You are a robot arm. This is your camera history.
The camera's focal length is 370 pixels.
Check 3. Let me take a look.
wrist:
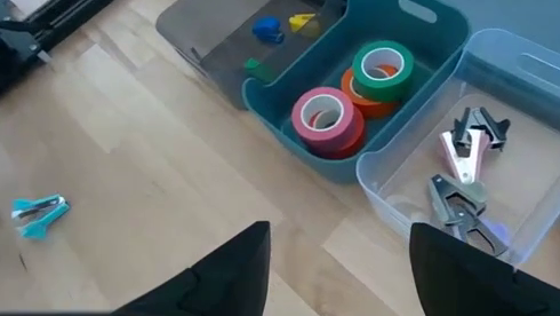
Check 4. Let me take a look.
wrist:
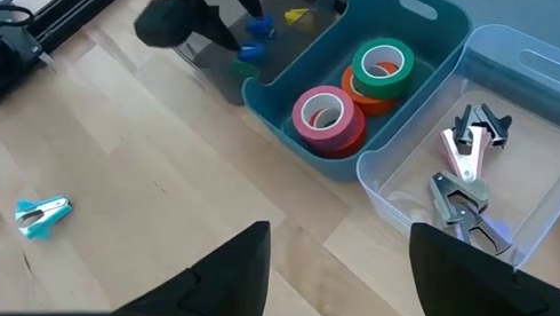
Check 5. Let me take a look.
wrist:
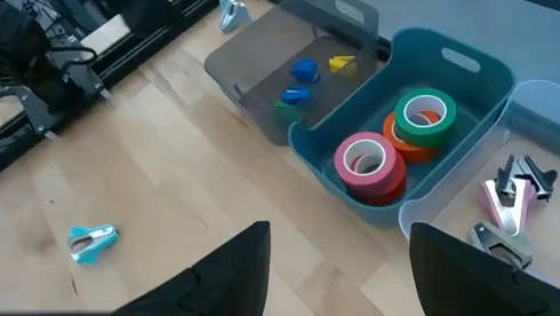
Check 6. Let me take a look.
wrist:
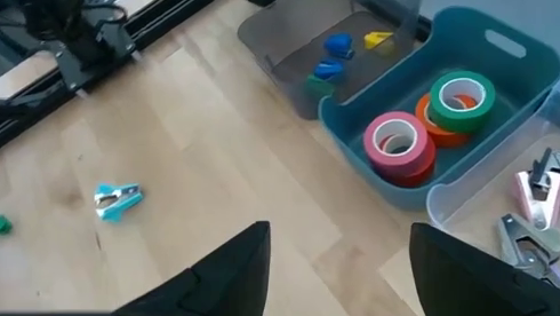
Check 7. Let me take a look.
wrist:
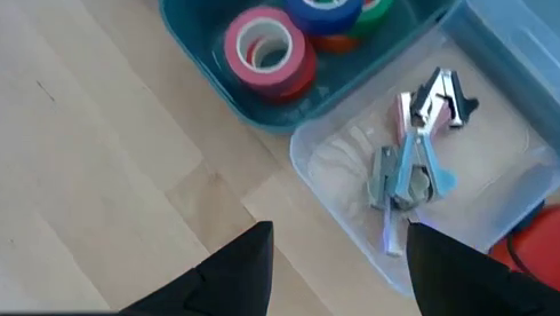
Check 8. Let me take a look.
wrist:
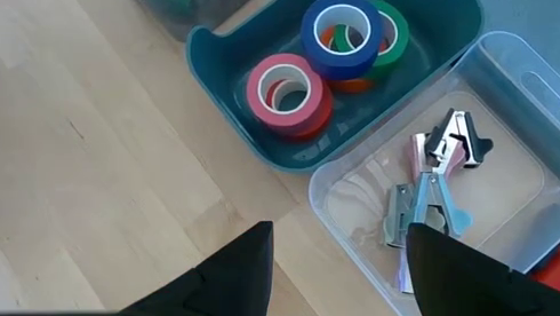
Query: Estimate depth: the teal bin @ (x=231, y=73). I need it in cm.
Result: 34.9
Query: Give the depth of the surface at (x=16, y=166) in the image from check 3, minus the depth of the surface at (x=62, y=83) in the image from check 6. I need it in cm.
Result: -12.8
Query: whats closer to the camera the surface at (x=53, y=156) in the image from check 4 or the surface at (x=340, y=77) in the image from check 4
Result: surface at (x=340, y=77) in the image from check 4
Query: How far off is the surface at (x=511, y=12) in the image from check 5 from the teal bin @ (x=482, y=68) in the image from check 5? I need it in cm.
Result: 147.4
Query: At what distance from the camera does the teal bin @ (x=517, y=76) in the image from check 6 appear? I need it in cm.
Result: 36.6
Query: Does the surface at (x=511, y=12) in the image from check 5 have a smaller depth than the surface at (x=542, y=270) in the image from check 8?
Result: No.
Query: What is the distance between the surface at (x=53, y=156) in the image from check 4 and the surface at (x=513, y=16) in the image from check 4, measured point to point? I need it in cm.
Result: 153.1
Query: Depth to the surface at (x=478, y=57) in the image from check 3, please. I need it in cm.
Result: 35.2
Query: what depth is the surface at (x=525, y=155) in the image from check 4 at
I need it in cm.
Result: 33.7
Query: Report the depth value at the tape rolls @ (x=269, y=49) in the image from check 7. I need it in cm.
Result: 32.7
